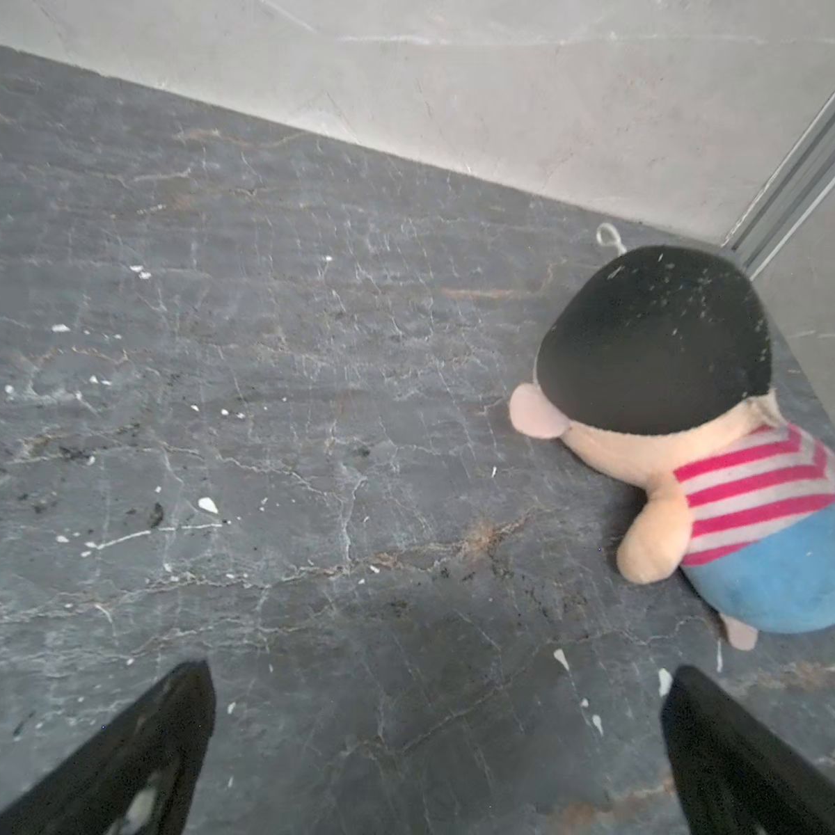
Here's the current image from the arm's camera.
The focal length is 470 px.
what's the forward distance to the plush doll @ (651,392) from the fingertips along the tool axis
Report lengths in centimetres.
12.1cm.
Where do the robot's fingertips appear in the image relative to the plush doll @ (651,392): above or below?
Below.
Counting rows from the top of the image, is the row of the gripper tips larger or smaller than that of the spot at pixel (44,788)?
Smaller.
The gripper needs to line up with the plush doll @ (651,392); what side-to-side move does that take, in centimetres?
Right 9.2cm.
